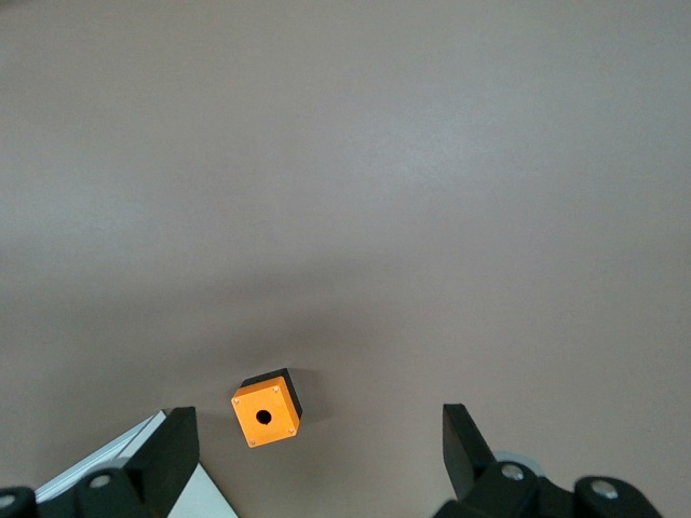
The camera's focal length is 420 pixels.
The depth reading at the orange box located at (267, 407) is 0.58 meters.
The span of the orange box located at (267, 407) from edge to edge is 0.09 meters.
